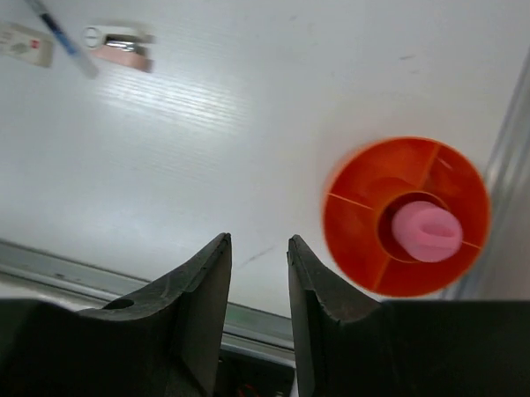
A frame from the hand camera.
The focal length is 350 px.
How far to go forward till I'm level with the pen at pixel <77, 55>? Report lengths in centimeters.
about 30.1 cm
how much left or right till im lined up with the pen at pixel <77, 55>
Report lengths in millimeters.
224 mm to the left
